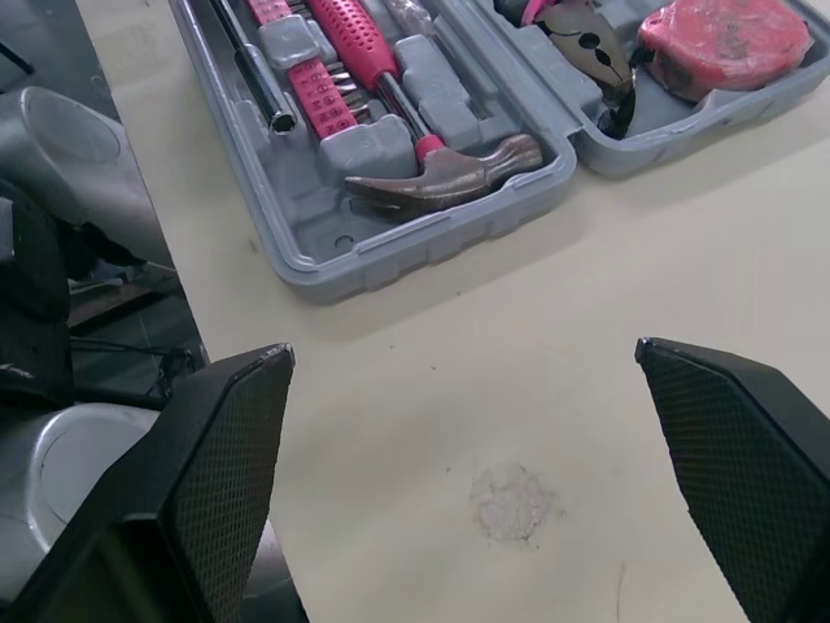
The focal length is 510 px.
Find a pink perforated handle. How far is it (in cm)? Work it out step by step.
Position in the image: (350, 26)
Edge pixels: (336, 49), (376, 25)
Apparent size = √((376 − 336)² + (49 − 25)²) = 47 px
Real size ≈ 2.2 cm
Depth = focal length × real size / apparent size = 510 × 2.2 / 47 = 23.9 cm
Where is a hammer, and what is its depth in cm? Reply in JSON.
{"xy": [454, 178], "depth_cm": 19.1}
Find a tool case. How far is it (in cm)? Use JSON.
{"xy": [488, 81], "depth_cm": 21.7}
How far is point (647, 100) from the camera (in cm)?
22.2
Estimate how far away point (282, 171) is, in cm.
20.3
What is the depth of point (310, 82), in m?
0.218
